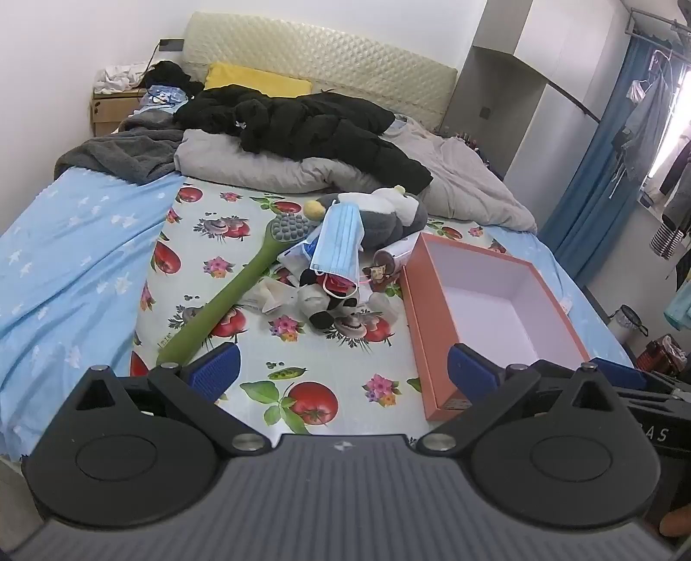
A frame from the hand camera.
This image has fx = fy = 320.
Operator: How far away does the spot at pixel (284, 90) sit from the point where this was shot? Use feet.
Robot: 5.5ft
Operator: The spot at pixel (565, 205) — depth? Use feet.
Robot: 7.3ft
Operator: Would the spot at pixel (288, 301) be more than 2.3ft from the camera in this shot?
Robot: no
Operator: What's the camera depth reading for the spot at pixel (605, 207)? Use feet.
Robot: 6.0ft
